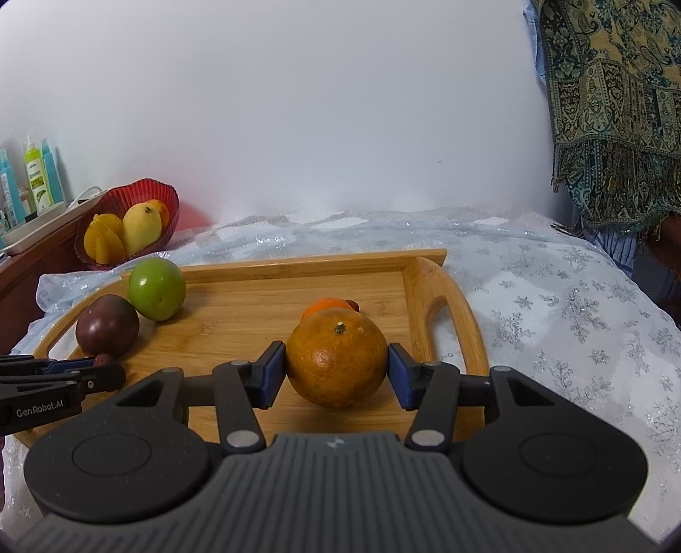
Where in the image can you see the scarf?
(608, 98)

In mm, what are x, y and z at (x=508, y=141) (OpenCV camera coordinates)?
(316, -242, 489)

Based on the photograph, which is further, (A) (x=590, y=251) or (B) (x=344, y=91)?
(B) (x=344, y=91)

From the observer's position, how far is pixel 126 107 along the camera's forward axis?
0.504 m

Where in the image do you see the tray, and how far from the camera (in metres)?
[256, 323], 0.252 metres

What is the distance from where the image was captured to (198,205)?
0.611 metres

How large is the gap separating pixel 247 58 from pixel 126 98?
295 mm

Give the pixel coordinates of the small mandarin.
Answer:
(325, 304)

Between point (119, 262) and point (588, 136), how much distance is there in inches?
30.23

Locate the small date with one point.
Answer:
(352, 304)

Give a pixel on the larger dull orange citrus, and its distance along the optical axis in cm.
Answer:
(336,361), 12.3 cm

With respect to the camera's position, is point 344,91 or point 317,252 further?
point 344,91

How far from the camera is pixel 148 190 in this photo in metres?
0.529

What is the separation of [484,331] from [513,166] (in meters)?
0.443

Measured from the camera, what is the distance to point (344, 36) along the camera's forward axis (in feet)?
1.419

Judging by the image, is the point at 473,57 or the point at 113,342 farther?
the point at 473,57

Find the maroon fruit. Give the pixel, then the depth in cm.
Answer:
[107,325], 21.0 cm

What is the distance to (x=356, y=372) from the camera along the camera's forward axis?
123 millimetres

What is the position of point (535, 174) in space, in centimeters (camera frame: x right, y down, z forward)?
(38.4, -18.9, 51.0)

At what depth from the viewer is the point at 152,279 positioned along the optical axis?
24.3cm

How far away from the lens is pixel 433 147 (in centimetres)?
51.7

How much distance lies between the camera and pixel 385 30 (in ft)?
1.377

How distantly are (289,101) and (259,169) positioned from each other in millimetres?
142
